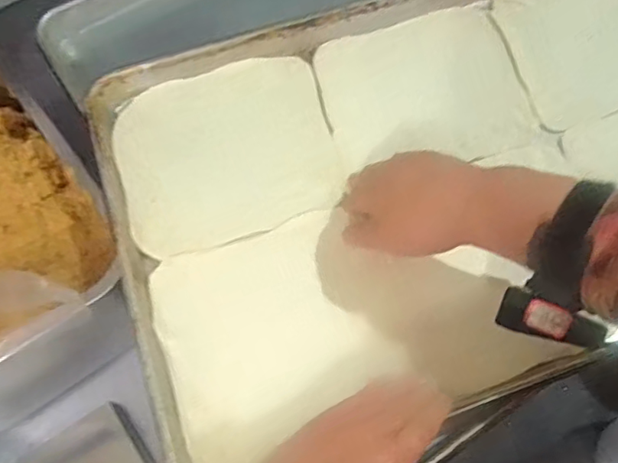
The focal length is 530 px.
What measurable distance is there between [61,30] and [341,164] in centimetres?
36.0

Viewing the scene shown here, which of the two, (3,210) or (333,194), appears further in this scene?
(3,210)

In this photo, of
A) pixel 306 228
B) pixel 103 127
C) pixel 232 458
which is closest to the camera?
pixel 232 458

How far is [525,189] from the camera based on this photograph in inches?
12.90

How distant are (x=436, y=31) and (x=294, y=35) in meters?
0.140

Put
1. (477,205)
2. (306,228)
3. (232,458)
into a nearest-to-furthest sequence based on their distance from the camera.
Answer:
1. (477,205)
2. (232,458)
3. (306,228)

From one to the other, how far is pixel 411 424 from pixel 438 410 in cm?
2.9

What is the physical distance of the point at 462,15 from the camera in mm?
562

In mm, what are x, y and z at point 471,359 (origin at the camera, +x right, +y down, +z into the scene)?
(134, 104, 411)

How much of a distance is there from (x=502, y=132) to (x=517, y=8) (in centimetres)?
16.0

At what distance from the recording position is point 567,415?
100.8 centimetres

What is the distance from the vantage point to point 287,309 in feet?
1.455

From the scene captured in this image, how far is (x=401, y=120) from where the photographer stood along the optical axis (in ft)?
1.674

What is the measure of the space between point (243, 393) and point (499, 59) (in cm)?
39.9

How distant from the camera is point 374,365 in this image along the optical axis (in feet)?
1.364

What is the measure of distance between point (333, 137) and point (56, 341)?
14.64 inches

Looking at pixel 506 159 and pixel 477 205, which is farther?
pixel 506 159

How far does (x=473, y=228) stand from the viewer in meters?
0.345

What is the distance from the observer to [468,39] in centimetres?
54.8

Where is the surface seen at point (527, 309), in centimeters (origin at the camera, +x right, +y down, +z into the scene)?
(14.8, 5.2, 33.8)

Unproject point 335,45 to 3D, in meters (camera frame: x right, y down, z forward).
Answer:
(0.031, -0.181, 0.565)

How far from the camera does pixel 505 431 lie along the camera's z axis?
1.056 m

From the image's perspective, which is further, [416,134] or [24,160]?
[24,160]
